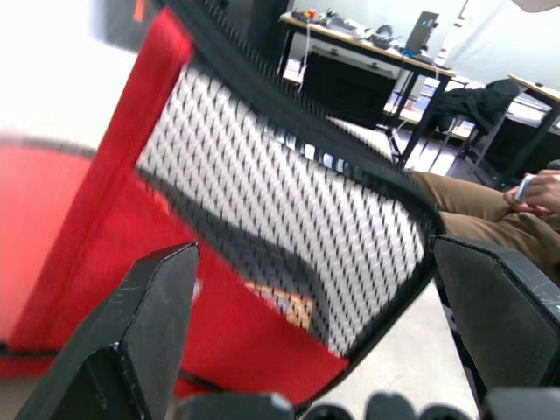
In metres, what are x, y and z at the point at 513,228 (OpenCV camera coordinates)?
(0.586, 0.039, 0.865)

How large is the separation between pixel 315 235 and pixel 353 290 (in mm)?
35

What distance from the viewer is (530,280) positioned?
0.227ft

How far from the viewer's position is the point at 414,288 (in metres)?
0.157

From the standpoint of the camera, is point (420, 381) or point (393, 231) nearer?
point (393, 231)

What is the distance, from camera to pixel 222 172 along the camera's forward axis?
0.421 ft

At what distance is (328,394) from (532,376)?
11.6 centimetres

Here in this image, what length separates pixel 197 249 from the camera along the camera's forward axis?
0.103 meters

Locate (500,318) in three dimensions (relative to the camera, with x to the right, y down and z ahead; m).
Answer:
(0.047, 0.023, 0.073)

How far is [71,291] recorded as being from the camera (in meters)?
0.133

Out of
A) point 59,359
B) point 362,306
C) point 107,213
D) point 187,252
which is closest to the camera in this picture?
point 59,359

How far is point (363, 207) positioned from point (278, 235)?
36mm

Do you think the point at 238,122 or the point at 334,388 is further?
the point at 334,388

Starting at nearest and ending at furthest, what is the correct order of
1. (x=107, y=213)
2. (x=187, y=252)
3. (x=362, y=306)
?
(x=187, y=252) < (x=107, y=213) < (x=362, y=306)

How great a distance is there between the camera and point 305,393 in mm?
173

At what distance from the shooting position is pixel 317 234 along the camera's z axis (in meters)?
0.145

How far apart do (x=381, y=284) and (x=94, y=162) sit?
0.416ft

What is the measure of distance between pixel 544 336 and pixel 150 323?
0.074 m

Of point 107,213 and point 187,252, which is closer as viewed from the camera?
point 187,252

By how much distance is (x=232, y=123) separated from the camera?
0.396 feet

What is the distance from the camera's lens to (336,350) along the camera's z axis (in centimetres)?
17.4

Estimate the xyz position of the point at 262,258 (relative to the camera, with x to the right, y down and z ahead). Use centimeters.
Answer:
(-0.8, 1.9, 14.6)
